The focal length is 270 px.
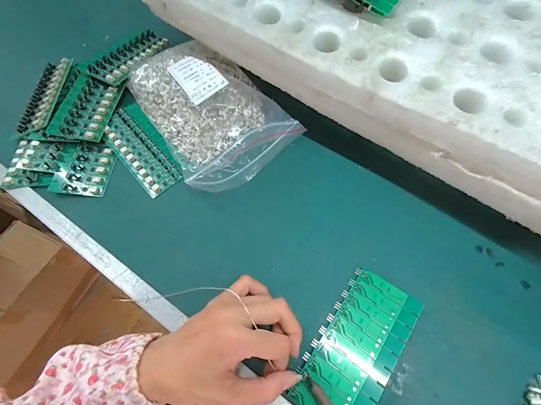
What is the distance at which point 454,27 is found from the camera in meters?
0.253

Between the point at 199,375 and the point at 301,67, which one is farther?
the point at 301,67

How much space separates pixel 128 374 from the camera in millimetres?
202

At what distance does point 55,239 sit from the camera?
2.362 feet

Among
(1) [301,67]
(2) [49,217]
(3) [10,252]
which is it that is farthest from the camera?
(3) [10,252]

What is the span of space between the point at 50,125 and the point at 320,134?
36.2 cm

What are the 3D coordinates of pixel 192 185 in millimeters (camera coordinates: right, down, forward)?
(-83, -19, 284)

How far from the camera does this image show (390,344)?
24.4 cm

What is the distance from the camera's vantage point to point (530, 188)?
227mm

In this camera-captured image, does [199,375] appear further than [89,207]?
No

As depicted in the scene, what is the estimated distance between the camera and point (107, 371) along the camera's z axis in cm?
20.5

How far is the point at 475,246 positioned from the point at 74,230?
44.9 centimetres

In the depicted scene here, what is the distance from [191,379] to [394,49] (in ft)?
1.082

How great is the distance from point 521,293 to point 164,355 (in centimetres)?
35.2

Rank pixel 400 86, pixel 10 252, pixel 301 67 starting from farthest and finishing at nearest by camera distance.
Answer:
1. pixel 10 252
2. pixel 301 67
3. pixel 400 86

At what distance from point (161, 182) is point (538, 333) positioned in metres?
0.430

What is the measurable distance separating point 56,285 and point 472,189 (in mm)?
1065

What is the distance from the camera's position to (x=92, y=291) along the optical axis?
102.9cm

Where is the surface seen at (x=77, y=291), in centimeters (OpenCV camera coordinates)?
(-71.1, 32.8, 97.9)

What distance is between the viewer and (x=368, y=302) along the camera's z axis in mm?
263

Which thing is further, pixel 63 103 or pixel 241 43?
pixel 63 103

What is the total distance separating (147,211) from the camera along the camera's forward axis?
0.317 meters

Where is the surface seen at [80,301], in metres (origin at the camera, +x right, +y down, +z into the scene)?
(-0.720, 0.374, 1.005)
